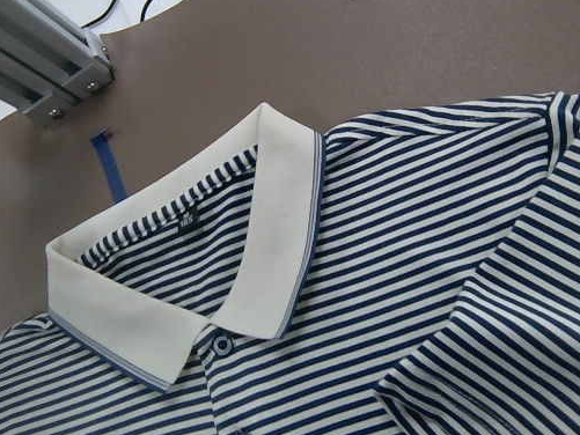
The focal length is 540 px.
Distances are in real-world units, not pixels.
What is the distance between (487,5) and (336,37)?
0.085m

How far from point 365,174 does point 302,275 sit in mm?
63

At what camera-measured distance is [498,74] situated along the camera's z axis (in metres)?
0.275

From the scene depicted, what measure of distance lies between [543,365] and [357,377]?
0.083 meters

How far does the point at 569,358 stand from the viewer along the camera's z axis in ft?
0.729

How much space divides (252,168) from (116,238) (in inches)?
3.64

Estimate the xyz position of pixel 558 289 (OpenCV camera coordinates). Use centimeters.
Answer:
(11.6, 3.1, 23.2)

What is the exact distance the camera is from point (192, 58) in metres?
0.348

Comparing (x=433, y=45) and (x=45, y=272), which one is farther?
(x=45, y=272)

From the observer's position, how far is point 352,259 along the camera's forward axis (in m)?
0.275

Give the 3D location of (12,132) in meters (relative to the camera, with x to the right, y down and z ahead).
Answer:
(-0.201, -0.062, 0.386)

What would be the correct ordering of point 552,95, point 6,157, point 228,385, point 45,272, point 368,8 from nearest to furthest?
point 552,95 → point 228,385 → point 368,8 → point 45,272 → point 6,157

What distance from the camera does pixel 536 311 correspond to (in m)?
0.229

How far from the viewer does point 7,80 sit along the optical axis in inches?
12.78

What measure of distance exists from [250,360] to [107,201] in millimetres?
143

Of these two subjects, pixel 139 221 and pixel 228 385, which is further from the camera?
pixel 139 221

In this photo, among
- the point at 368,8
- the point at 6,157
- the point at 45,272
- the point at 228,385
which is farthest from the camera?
the point at 6,157

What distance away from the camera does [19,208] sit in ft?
1.207

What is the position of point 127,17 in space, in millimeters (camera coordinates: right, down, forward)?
(-161, -198, 525)

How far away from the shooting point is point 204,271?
304mm

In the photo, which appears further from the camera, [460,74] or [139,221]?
[139,221]

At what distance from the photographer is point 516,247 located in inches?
9.59

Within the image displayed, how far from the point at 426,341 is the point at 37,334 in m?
0.231
